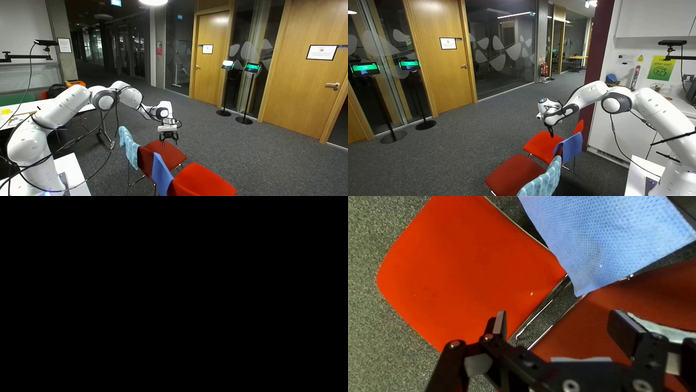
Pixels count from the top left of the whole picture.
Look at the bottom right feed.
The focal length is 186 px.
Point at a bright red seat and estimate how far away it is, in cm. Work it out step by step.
Position in the image: (470, 272)
Endpoints: (407, 227), (521, 323)
Size in pixels = √((521 − 407)² + (323 − 227)²) = 149 px
Physical size ≈ 42.1 cm
Depth = focal length × physical size / size in pixels = 186 × 42.1 / 149 = 52.6 cm
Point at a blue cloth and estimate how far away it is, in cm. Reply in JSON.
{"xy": [609, 236], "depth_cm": 19.2}
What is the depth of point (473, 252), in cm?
51.9
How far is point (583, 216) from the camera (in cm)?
20.8
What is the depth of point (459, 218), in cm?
52.2
